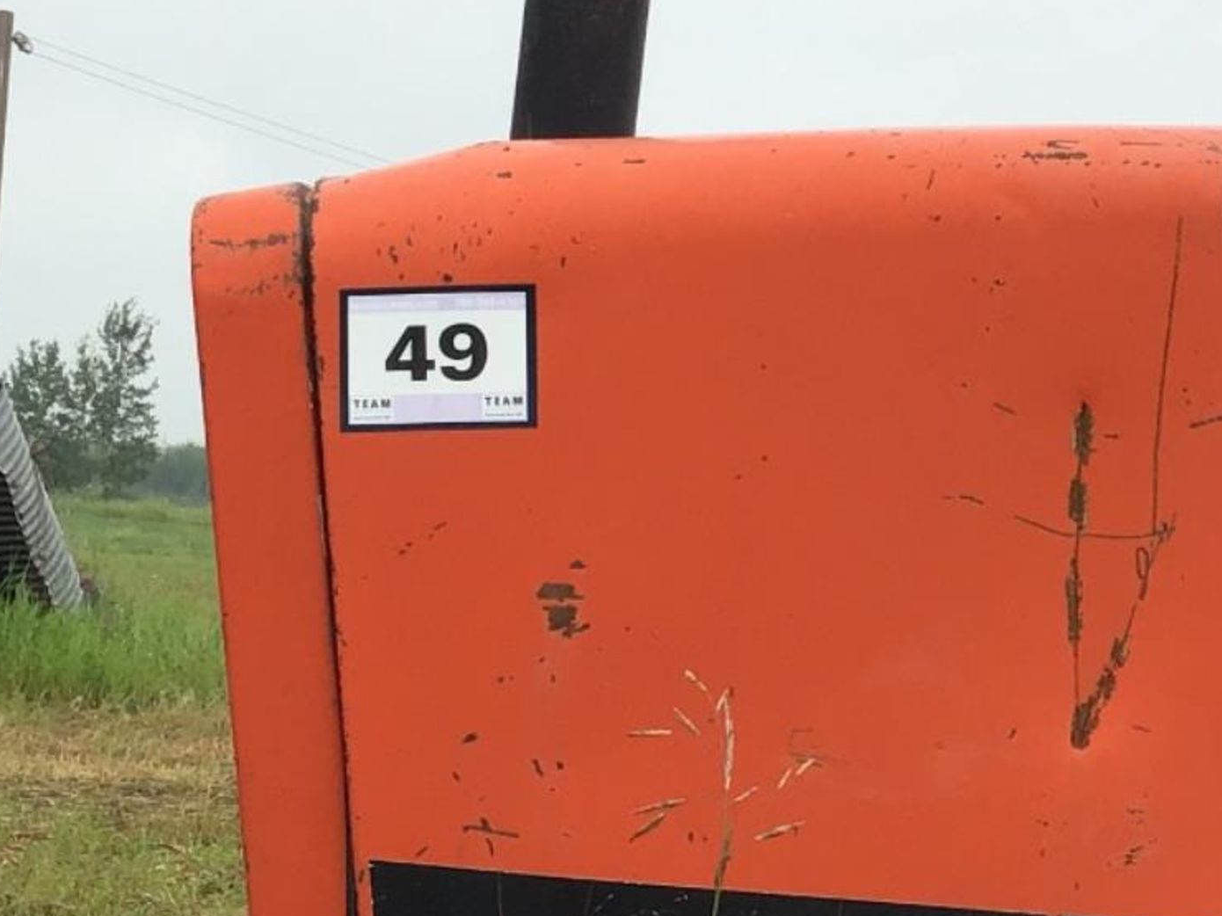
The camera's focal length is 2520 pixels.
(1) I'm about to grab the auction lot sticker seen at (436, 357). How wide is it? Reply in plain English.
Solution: 10 centimeters
